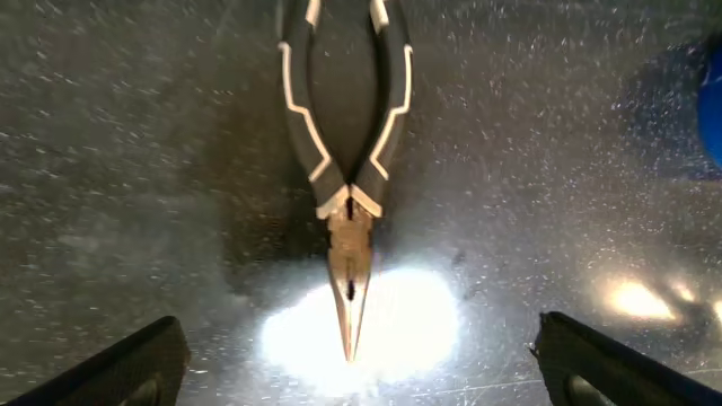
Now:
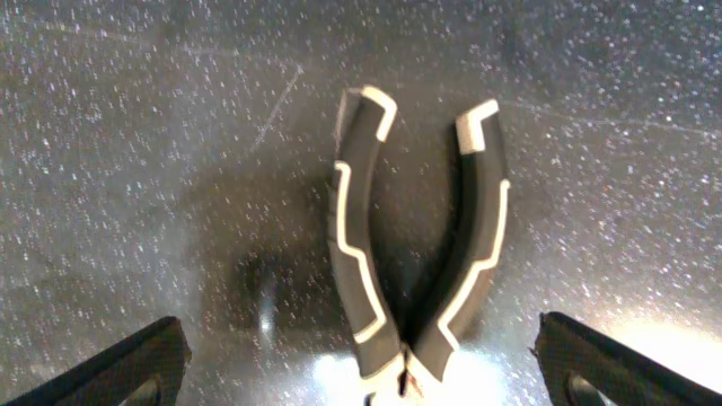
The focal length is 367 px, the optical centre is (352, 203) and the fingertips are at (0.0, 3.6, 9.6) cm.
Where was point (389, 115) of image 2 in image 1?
[314, 1]
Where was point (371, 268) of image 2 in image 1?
[315, 124]
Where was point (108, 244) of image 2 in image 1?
[107, 134]
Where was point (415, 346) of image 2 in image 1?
[356, 181]
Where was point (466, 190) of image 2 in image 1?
[382, 61]
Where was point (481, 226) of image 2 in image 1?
[393, 83]
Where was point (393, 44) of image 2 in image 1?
out of view
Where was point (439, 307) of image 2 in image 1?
[369, 149]
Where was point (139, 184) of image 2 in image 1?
[125, 83]
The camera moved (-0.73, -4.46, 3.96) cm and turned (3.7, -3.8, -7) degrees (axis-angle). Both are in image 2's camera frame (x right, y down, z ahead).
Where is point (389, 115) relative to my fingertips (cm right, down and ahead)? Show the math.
In image 1: (314, 1)
Lens distortion: small
Corrected for the turn = (314, 1) rotated by (-3.7, 3.8, 7) degrees = (362, 30)
Parallax in y = 30 - 115 = -85 px
Pixels from centre = 30 - 203 = -173 px
Depth = (focal length * move down - pixels from centre * move ahead) / parallax = (367 * (-4.46) - (-173) * 3.96) / (-85) = (-1636.82 - (-685.08)) / (-85) = -951.74 / (-85) = 11.2 cm
Right of the camera = (x - centre x) * depth / focal length = (389 - 352) * 11.2 / 367 = 1.1 cm
Down from the camera = (y - centre y) * depth / focal length = (115 - 203) * 11.2 / 367 = -2.7 cm
Offset = (right, down, depth) - fingertips = (1.1, -2.7, 11.2) - (0.0, 3.6, 9.6) = (1.1, -6.3, 1.6) cm
Would the fingertips close on that exact spot? no
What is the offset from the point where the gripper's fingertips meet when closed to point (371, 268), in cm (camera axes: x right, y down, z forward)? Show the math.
In image 1: (315, 124)
Lens distortion: small
Corrected for the turn = (315, 124) rotated by (-3.7, 3.8, 7) degrees = (348, 146)
Parallax in y = 146 - 268 = -122 px
Pixels from centre = 146 - 203 = -57 px
Depth = (focal length * move down - pixels from centre * move ahead) / parallax = (367 * (-4.46) - (-57) * 3.96) / (-122) = (-1636.82 - (-225.72)) / (-122) = -1411.1 / (-122) = 11.6 cm
Right of the camera = (x - centre x) * depth / focal length = (371 - 352) * 11.6 / 367 = 0.6 cm
Down from the camera = (y - centre y) * depth / focal length = (268 - 203) * 11.6 / 367 = 2.1 cm
Offset = (right, down, depth) - fingertips = (0.6, 2.1, 11.6) - (0.0, 3.6, 9.6) = (0.6, -1.5, 2.0) cm
Would the fingertips close on that exact spot? no
